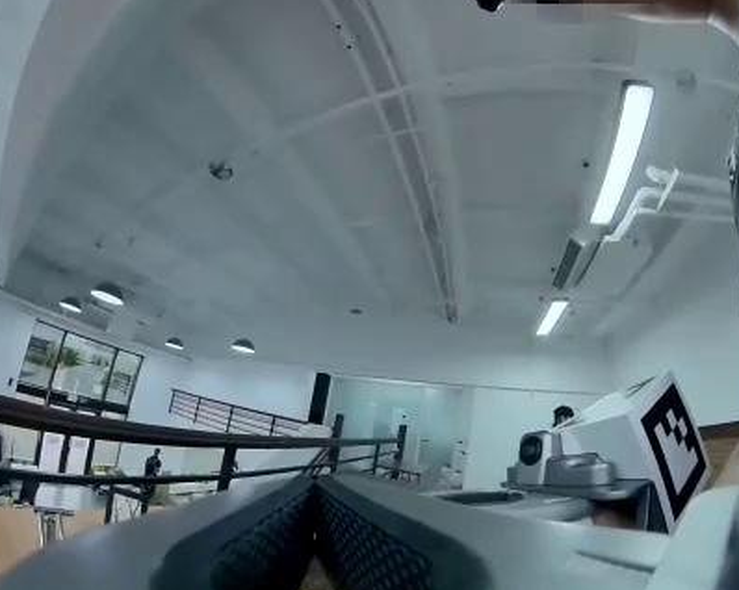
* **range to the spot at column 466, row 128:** 2.26 meters
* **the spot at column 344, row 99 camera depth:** 2.18 meters
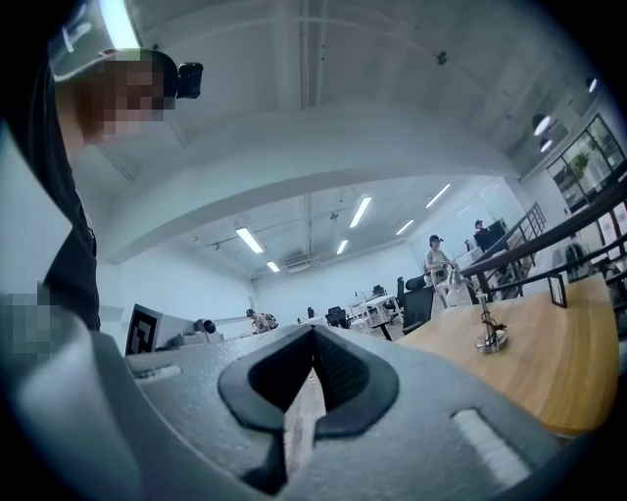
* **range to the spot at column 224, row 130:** 1.20 meters
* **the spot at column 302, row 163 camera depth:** 1.11 meters
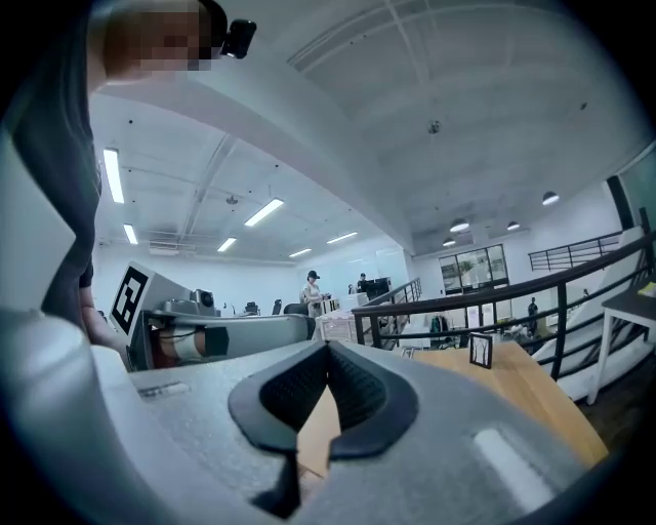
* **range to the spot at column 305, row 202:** 4.07 meters
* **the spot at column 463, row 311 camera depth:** 5.71 meters
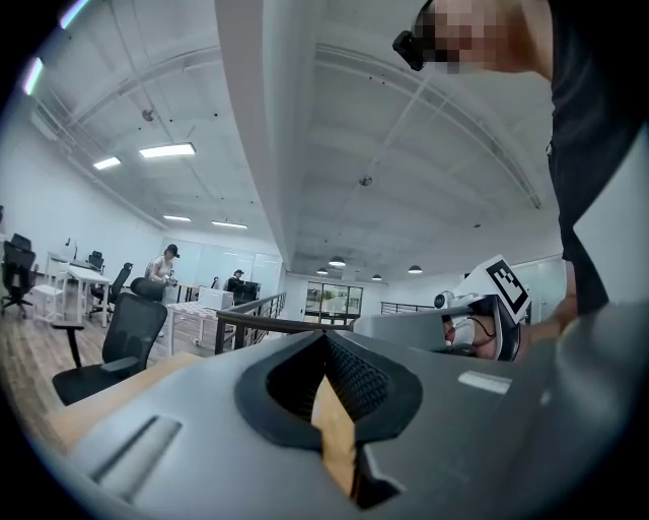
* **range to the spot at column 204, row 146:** 2.20 meters
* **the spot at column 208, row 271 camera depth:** 4.42 meters
